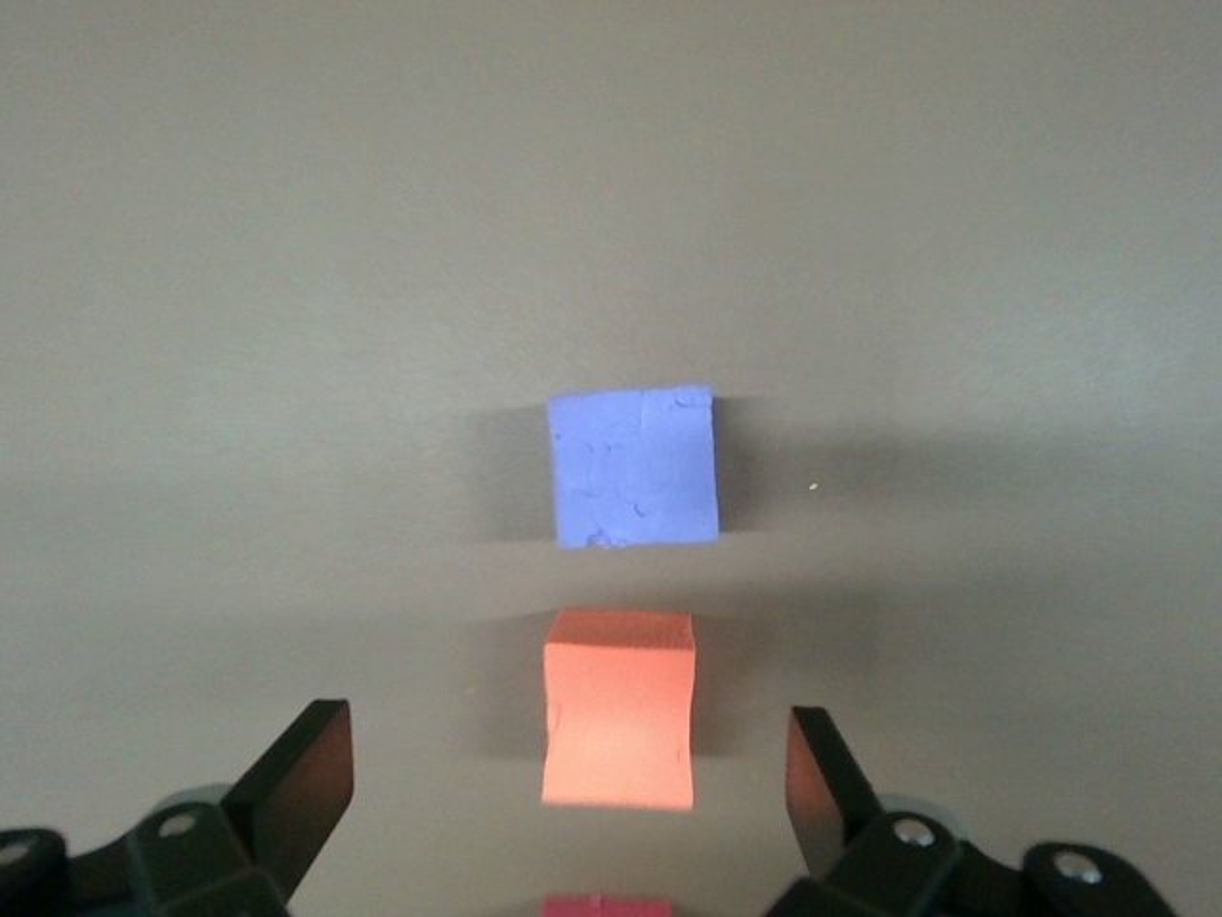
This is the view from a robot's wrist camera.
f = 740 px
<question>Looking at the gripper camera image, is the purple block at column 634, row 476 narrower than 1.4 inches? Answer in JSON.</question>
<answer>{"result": false}</answer>
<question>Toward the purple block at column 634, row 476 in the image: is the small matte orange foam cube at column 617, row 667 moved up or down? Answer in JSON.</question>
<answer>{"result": "up"}</answer>
